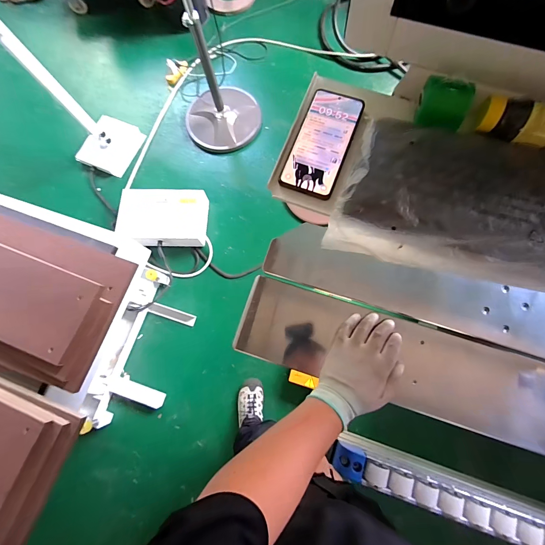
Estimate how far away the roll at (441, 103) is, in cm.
38.4
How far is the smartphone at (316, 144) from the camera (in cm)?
42.0
